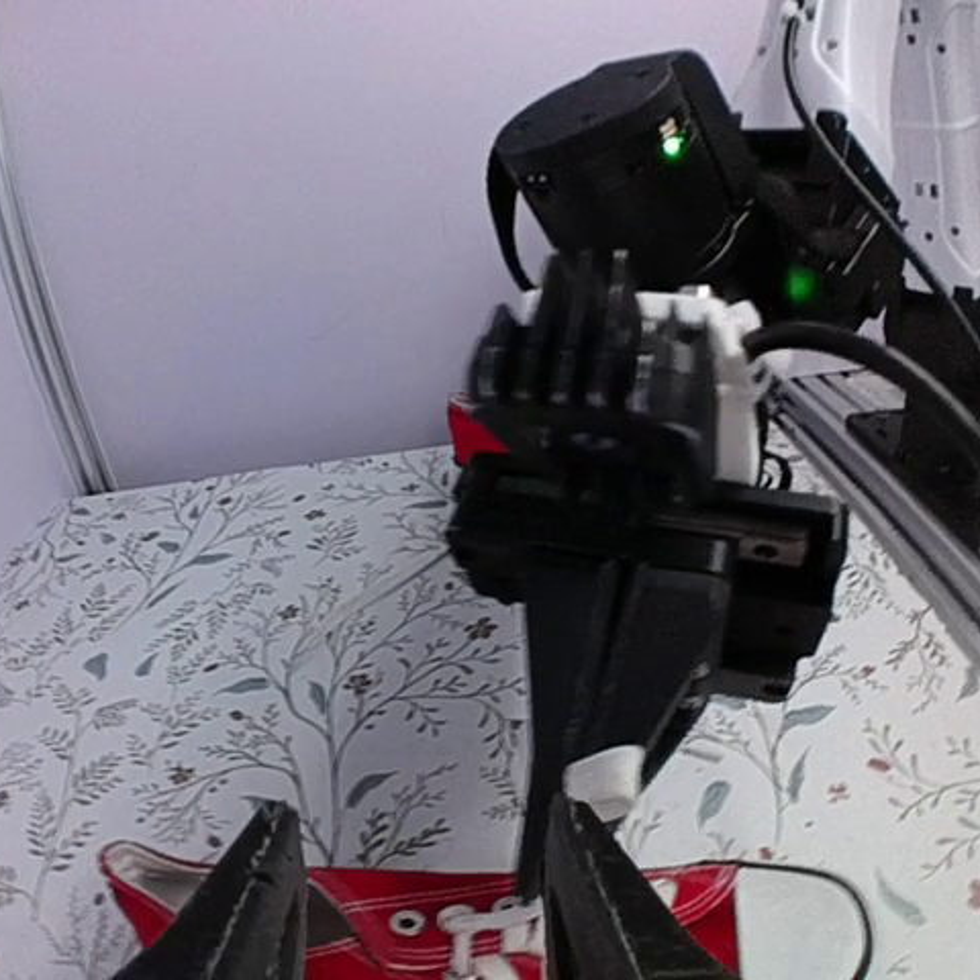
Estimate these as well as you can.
Prompt: Left or right: where is the red shoe @ (376, 923) relative to the jaws?
A. right B. left
Response: B

Prompt: Please estimate how far the red shoe @ (376, 923) lies ahead of the gripper tips along its pointing axis.
A. 0.164m B. 0.041m C. 0.329m D. 0.082m
Response: B

Prompt: wrist cam: the red shoe @ (376, 923) above or below the jaws' center line, how far
A. up by 0.106m B. down by 0.106m
Response: B

